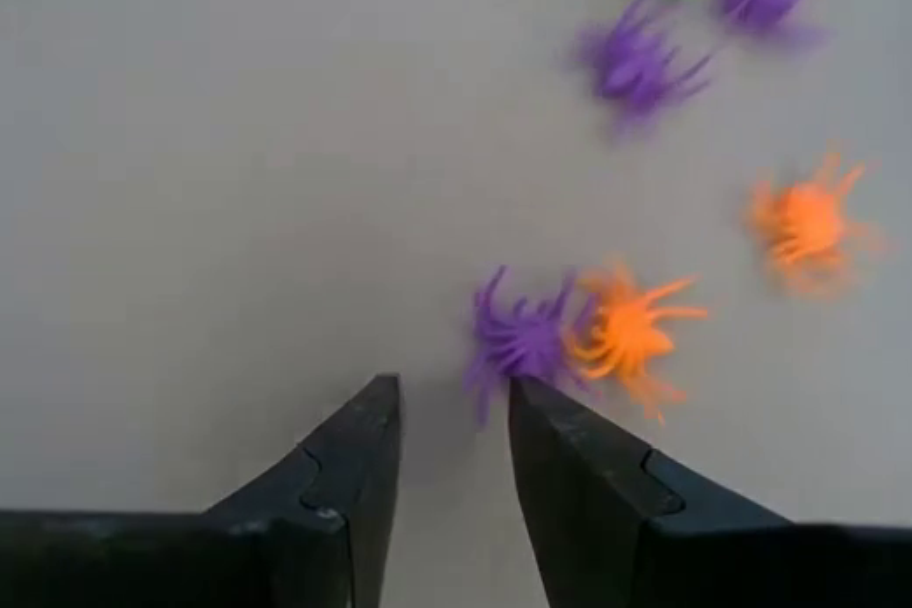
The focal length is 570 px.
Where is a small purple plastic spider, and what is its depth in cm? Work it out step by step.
Position in the image: (629, 56)
Endpoints: (619, 20), (669, 106)
Apparent size = √((669 − 619)² + (106 − 20)²) = 99 px
Real size ≈ 2.2 cm
Distance = focal length × real size / apparent size = 570 × 2.2 / 99 = 12.7 cm
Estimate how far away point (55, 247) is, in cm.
9.5
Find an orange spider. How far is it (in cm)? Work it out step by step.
Position in the image: (800, 221)
Endpoints: (803, 183), (843, 280)
Apparent size = √((843 − 803)² + (280 − 183)²) = 105 px
Real size ≈ 2.5 cm
Distance = focal length × real size / apparent size = 570 × 2.5 / 105 = 13.6 cm
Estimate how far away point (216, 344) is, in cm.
9.9
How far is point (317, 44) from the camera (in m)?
0.108
